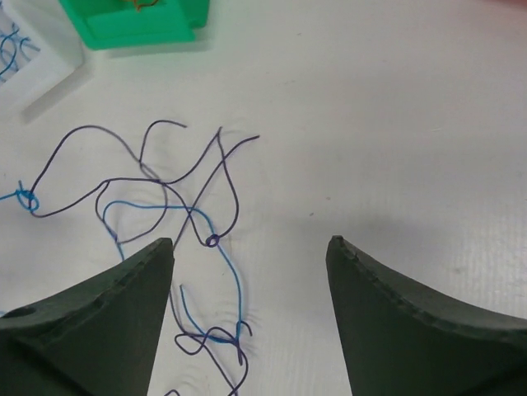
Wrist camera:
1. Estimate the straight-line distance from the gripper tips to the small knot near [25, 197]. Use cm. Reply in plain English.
Straight-line range from the fingertips to the small knot near [25, 197]: 36.5 centimeters.
